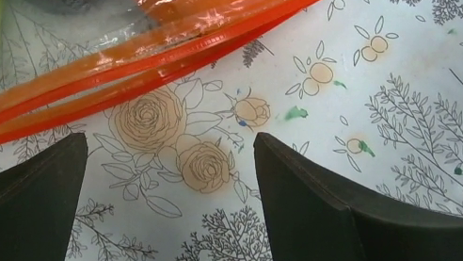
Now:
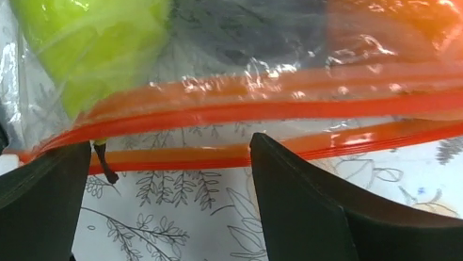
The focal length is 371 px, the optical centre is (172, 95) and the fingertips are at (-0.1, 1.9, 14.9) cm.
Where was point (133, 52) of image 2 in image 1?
out of view
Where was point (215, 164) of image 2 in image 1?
[75, 117]
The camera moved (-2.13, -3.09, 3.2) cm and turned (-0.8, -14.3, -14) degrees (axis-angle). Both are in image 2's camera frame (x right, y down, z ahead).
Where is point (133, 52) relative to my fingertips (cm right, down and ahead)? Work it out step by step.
Match in image 1: out of view, so can't triangulate
Depth ≈ 15.2 cm
Right of the camera = (x − centre x) × depth / focal length = (133 − 172) × 15.2 / 371 = -1.6 cm
Down from the camera = (y − centre y) × depth / focal length = (52 − 95) × 15.2 / 371 = -1.8 cm
Offset = (right, down, depth) − fingertips = (-1.6, -1.8, 15.2) − (-0.1, 1.9, 14.9) = (-1.5, -3.7, 0.3) cm
Between the fingers? no
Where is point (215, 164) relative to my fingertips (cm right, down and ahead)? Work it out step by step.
Match in image 1: (75, 117)
Lens distortion: small
Without the rotation = (75, 117) rotated by (0.8, 14.3, 14) degrees = (167, 99)
Parallax in y = 99 − 164 = -65 px
Pixels from centre = 99 − 95 = 4 px
Depth = (focal length × move down − pixels from centre × move ahead) / parallax = (371 × (-3.09) − 4 × 3.2) / (-65) = (-1146.39 − 12.8) / (-65) = -1159.19 / (-65) = 17.8 cm
Right of the camera = (x − centre x) × depth / focal length = (215 − 172) × 17.8 / 371 = 2.1 cm
Down from the camera = (y − centre y) × depth / focal length = (164 − 95) × 17.8 / 371 = 3.3 cm
Offset = (right, down, depth) − fingertips = (2.1, 3.3, 17.8) − (-0.1, 1.9, 14.9) = (2.2, 1.4, 2.9) cm
Between the fingers? no
